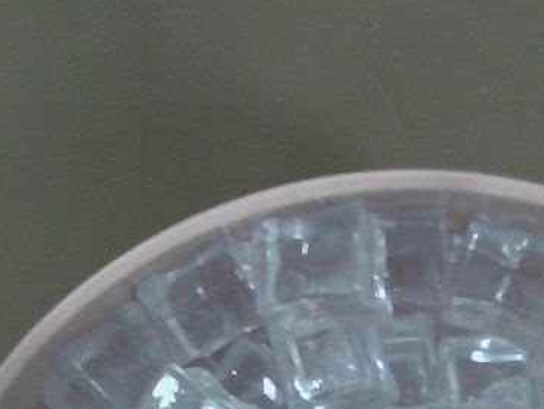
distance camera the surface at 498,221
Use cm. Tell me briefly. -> Roughly 15.6cm from the viewpoint.
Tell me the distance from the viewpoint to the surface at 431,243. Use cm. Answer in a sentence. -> Its depth is about 15.8cm.
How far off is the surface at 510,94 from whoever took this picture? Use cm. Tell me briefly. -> 22.4cm or so.
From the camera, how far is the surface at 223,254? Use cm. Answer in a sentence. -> It's about 15.2cm away.
